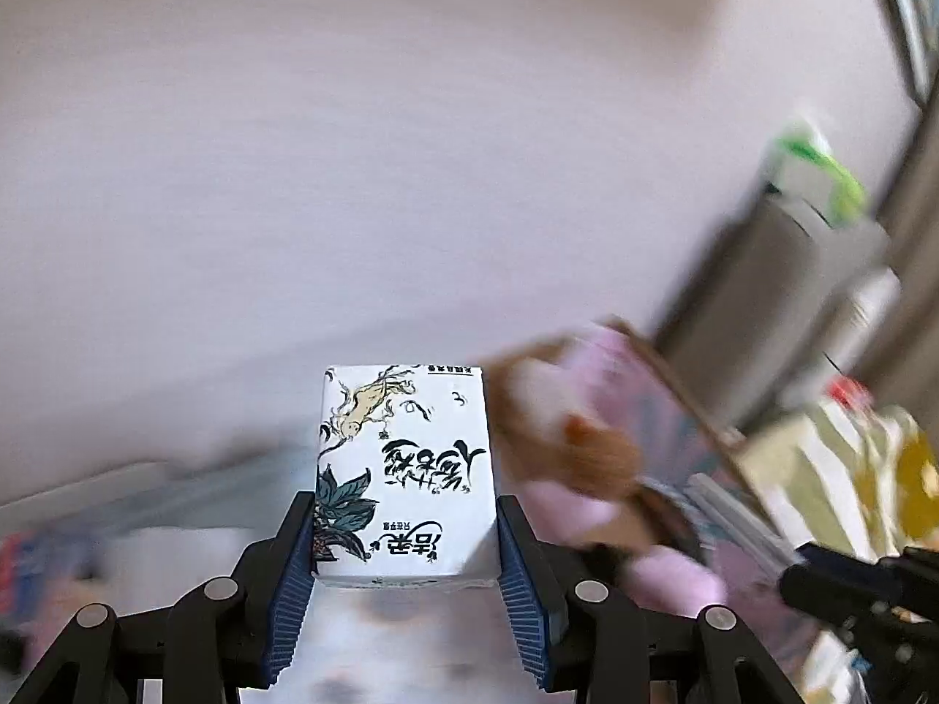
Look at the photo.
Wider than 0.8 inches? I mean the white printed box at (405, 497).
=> yes
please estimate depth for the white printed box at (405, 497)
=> about 4.4 inches
